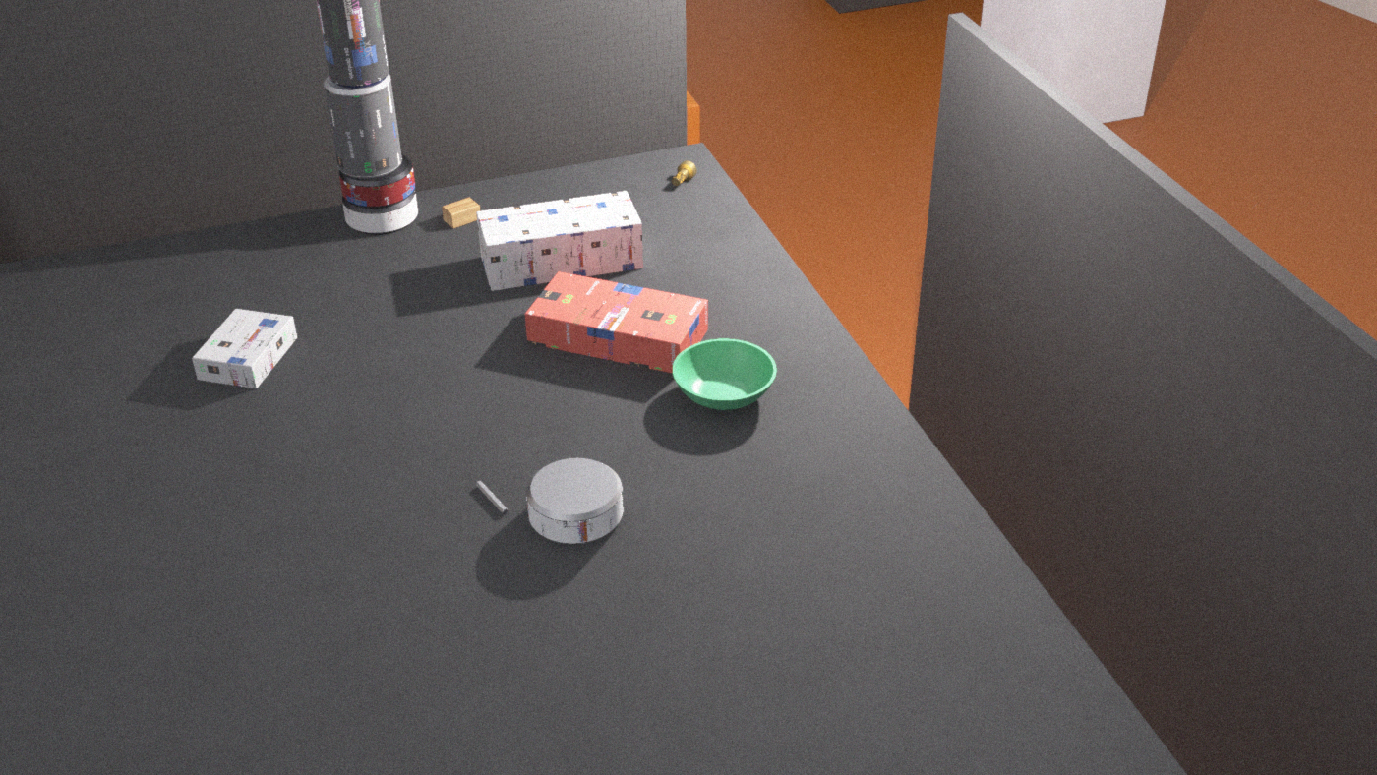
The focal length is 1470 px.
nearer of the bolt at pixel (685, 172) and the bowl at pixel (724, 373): bowl
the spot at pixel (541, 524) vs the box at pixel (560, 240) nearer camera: spot at pixel (541, 524)
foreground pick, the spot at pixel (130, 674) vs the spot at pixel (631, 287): spot at pixel (130, 674)
